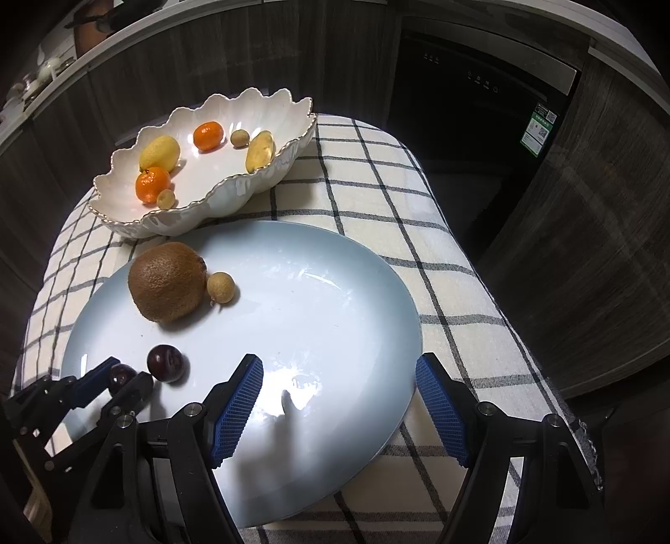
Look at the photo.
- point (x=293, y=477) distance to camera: 12.0 centimeters.
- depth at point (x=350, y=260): 19.3 centimeters.
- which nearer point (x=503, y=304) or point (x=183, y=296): Point (x=183, y=296).
